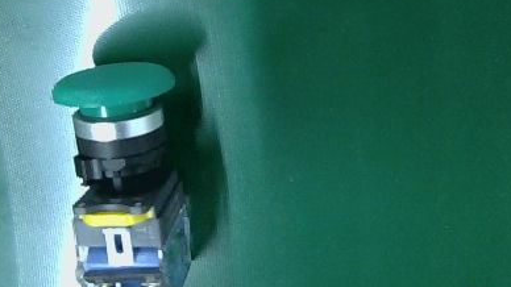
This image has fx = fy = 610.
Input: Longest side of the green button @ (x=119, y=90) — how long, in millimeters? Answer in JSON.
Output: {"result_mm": 37}
